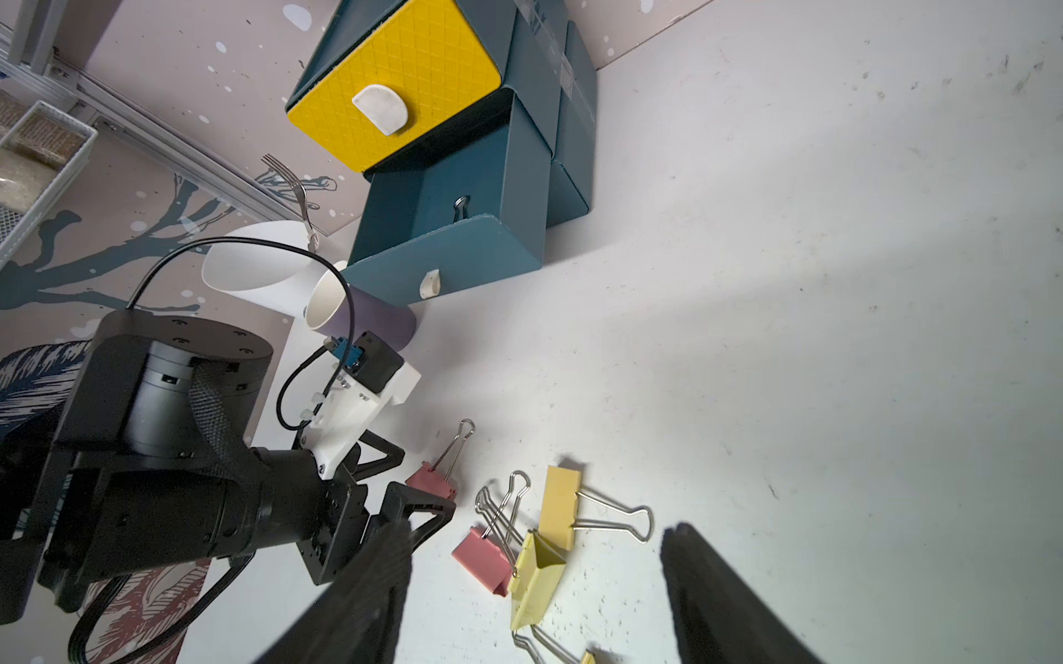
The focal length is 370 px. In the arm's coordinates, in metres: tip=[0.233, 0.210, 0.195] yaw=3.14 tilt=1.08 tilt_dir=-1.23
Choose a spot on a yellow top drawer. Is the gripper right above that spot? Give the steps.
Yellow top drawer: pixel (426, 56)
Spot straight below the gripper: (693, 552)
Offset right in the image ~ -0.082 m
Offset up in the image ~ 0.280 m
Image right, in the arm's axes = (cos(yaw), sin(yaw)) = (cos(3.14), sin(3.14)) = (-1.000, 0.002)
Image up, in the arm's axes = (-sin(yaw), cos(yaw)) = (-0.002, -1.000)
Move = offset right * image right + offset up * image up = -0.082 * (-1.000, 0.002) + 0.280 * (-0.002, -1.000) = (0.081, -0.280) m
Target = tip + move = (0.233, 0.210) + (0.081, -0.280) = (0.314, -0.070) m
Length of the move = sqrt(0.081**2 + (-0.280)**2) = 0.291 m
Lined up (within 0.02 m)? 0.291 >= 0.02, so no
